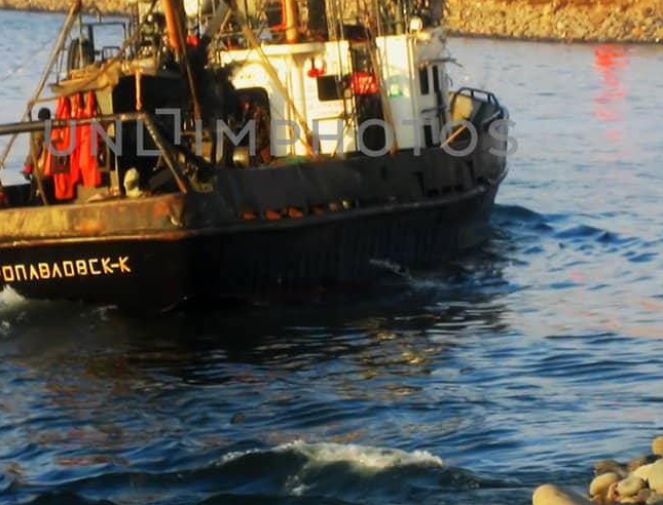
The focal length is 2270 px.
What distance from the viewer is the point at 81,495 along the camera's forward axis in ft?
50.2

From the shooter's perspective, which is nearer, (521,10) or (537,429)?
(537,429)

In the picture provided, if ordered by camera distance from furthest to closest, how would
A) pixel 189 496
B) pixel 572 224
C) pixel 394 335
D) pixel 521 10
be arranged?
pixel 521 10
pixel 572 224
pixel 394 335
pixel 189 496

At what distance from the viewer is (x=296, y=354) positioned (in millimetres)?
20262

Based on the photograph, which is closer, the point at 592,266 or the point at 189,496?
the point at 189,496

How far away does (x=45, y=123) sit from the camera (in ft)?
70.1

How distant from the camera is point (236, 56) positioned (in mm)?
23378

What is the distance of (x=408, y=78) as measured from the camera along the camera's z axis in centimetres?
2409

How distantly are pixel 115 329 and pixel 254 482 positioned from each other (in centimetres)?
580

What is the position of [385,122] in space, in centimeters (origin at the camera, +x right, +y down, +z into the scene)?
(58, -137, 2395)

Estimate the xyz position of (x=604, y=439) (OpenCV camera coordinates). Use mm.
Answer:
(1990, 1363, 16679)

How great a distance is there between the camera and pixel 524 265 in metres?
24.9

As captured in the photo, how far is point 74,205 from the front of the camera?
21.1 metres

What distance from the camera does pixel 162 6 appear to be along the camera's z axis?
22.6 meters

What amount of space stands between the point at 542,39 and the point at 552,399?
123 ft

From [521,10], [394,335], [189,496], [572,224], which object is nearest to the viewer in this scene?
[189,496]

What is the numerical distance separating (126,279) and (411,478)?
6.38m

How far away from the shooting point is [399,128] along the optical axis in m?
24.1

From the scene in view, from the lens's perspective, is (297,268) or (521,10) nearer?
(297,268)

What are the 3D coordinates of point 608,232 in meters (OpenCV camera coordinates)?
(3.28, -0.24, 27.03)

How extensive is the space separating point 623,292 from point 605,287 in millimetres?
339

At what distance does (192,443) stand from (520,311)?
241 inches

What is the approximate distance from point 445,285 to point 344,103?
7.11ft
